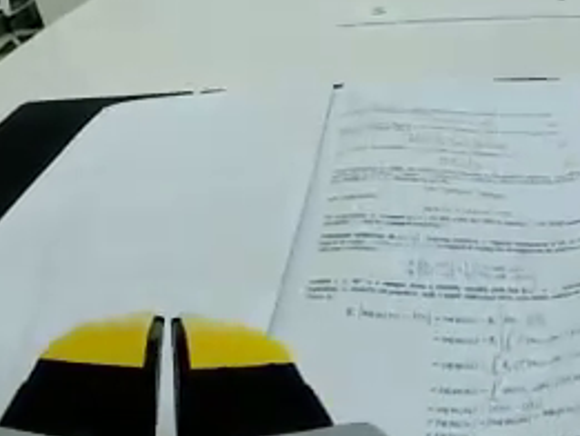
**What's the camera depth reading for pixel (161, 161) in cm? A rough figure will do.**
27 centimeters

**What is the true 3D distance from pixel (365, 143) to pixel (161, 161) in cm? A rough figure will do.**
12 centimeters

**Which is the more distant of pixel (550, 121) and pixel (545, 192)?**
Pixel (550, 121)

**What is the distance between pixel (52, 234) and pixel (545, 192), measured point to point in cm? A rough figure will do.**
25 centimeters

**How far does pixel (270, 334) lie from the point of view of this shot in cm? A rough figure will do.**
17 centimeters

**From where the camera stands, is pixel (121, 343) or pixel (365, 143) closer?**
Pixel (121, 343)

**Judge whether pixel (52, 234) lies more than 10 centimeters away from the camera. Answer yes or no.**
Yes

